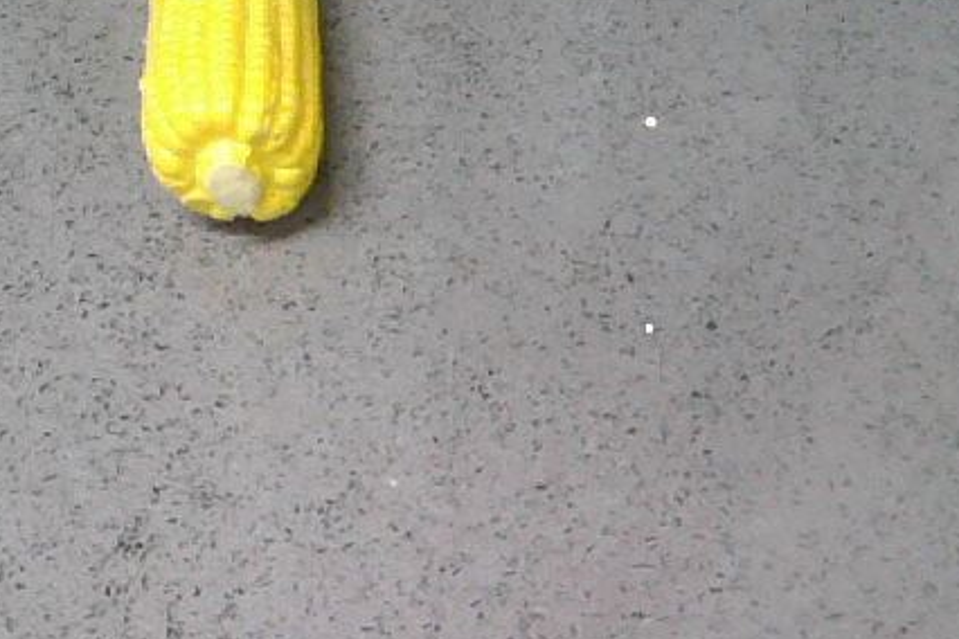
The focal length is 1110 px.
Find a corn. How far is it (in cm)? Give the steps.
Position in the image: (232, 34)
Endpoints: (142, 94), (320, 94)
Apparent size = 320 - 142 = 178 px
True size ≈ 4.9 cm
Distance = focal length · true size / apparent size = 1110 · 4.9 / 178 = 30.6 cm
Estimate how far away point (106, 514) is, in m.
0.28
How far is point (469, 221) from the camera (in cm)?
33.1
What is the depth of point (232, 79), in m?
0.29
